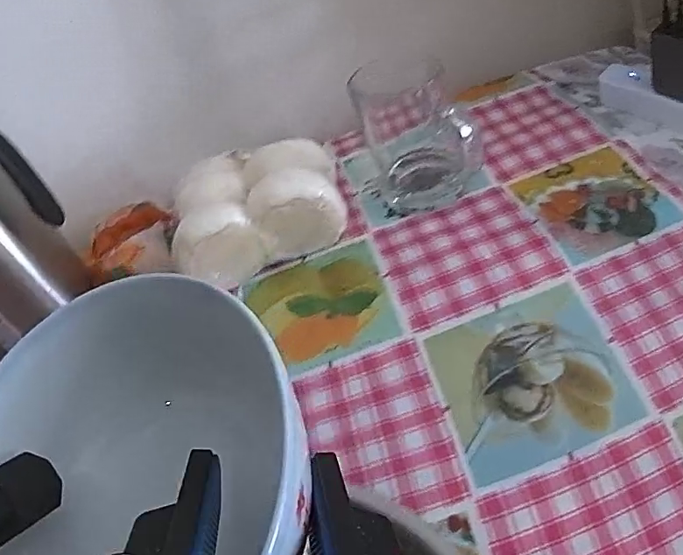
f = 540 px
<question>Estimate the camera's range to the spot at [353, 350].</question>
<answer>37.2cm</answer>
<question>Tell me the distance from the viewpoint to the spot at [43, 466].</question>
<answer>12.4cm</answer>
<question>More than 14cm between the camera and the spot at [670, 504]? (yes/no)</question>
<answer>yes</answer>
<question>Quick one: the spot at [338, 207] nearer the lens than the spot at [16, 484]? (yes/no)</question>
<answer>no</answer>
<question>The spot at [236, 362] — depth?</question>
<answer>13.1cm</answer>
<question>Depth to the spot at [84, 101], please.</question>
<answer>52.0cm</answer>
